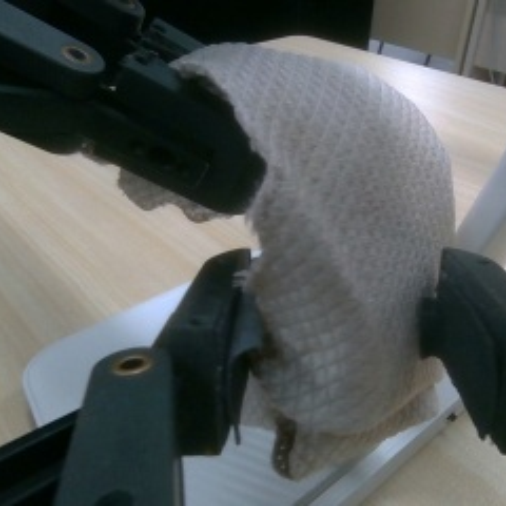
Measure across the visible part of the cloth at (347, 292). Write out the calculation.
True size ≈ 8.8 cm
Edge pixels: (299, 55), (378, 443)
Size in the image = √((378 − 299)² + (443 − 55)²) = 396 px
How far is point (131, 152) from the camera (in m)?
0.09
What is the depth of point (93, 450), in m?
0.05
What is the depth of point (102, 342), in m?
0.19
